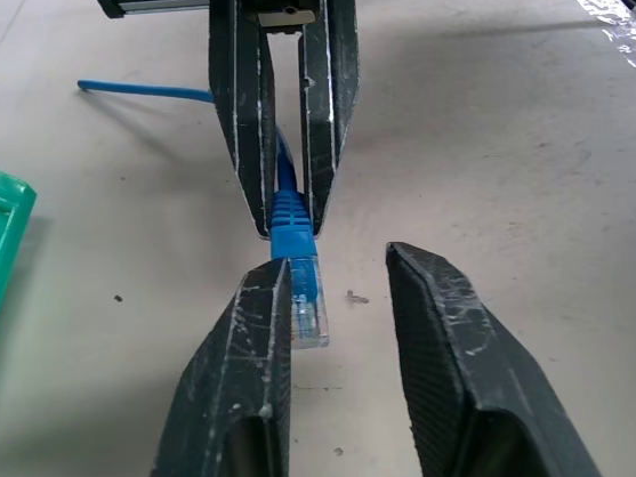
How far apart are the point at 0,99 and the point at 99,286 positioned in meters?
0.158

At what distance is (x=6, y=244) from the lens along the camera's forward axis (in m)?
0.170

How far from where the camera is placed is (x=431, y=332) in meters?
0.070

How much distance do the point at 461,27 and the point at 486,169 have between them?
0.107m

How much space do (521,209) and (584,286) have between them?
36 millimetres

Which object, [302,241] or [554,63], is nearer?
[302,241]

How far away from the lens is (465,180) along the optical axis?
183 millimetres

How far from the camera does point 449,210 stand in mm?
175

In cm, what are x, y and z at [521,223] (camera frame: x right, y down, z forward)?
(7.5, -0.6, 17.0)

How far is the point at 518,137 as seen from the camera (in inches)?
7.70

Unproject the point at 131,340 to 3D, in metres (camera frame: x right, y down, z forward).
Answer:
(-0.065, 0.036, 0.154)

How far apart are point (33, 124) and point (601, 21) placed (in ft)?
1.000

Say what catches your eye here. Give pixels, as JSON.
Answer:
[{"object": "blue cable", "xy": [291, 221]}]

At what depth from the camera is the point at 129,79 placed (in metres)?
0.245

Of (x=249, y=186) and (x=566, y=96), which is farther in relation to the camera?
(x=566, y=96)

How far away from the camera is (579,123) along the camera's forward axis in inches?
7.78

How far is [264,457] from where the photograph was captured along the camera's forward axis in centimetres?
6.0

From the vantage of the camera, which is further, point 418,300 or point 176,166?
point 176,166
